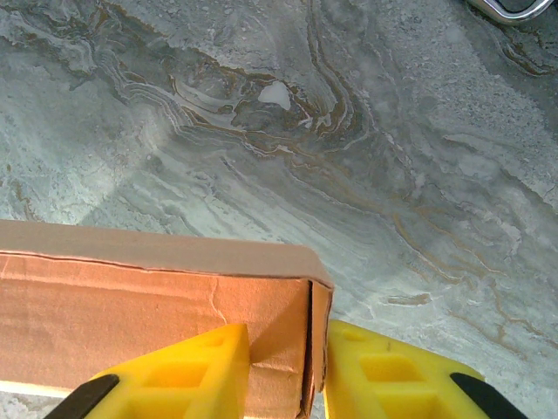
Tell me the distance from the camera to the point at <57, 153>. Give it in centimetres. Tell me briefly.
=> About 21.3 cm.
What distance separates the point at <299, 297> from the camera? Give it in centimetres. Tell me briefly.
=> It's 8.5 cm away.
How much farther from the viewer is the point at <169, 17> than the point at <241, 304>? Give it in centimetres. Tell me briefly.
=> About 14.5 cm.
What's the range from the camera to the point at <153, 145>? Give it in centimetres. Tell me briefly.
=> Looks like 21.4 cm.
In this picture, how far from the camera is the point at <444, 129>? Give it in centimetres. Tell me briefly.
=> The point at <444, 129> sits about 21.3 cm away.
